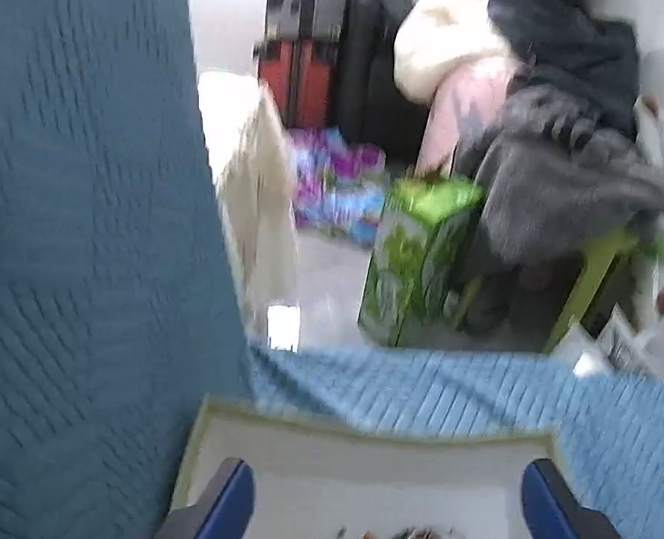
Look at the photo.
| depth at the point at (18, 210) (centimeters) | 12.8 |
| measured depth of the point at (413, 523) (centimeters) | 30.5 |
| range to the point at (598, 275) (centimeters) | 69.0 |
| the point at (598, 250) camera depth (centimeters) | 66.8 |
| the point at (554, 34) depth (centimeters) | 80.7 |
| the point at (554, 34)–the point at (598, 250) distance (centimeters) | 51.2 |
